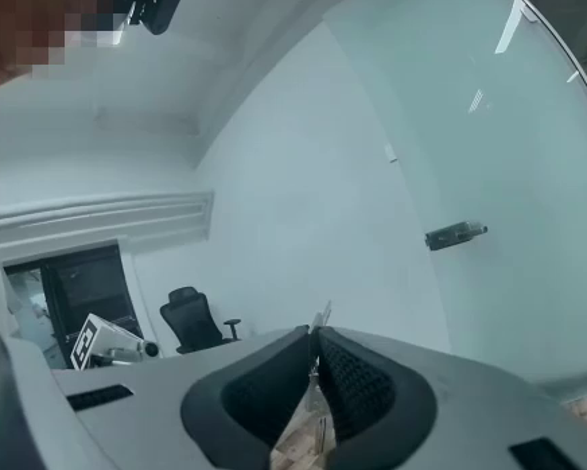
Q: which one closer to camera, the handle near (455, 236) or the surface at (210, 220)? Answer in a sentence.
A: For the handle near (455, 236) versus the surface at (210, 220), closer to the camera is the handle near (455, 236).
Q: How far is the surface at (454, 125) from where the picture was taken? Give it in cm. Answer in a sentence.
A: The range from the camera to the surface at (454, 125) is 53.8 cm.
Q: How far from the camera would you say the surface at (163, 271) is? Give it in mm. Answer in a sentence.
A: The camera is separated from the surface at (163, 271) by 1886 mm.
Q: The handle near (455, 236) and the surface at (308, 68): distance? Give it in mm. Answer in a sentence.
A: The direct distance between the handle near (455, 236) and the surface at (308, 68) works out to 1216 mm.
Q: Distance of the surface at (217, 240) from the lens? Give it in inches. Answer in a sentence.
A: The camera sees the surface at (217, 240) at a depth of 81.1 in.
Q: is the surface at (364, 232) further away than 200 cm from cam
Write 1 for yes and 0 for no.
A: 0
